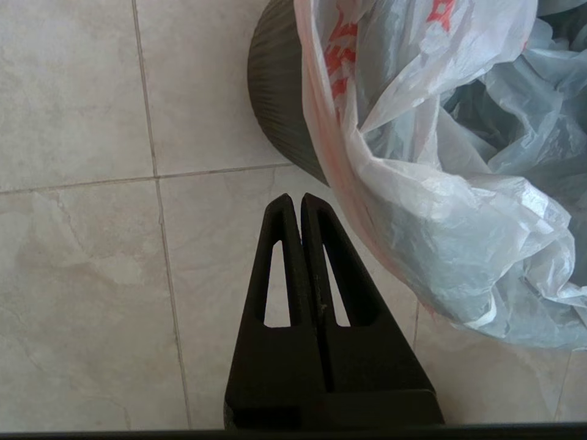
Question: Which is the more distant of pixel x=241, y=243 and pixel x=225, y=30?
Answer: pixel x=241, y=243

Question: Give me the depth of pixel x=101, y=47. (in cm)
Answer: 32.6

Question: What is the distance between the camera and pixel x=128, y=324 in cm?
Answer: 40.8

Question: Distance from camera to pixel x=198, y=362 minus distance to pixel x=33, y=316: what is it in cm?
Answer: 8.0

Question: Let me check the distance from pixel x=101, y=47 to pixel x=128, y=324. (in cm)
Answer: 27.2

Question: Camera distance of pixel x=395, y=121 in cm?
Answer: 13.0

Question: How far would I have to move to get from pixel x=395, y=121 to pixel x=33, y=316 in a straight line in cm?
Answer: 40.0

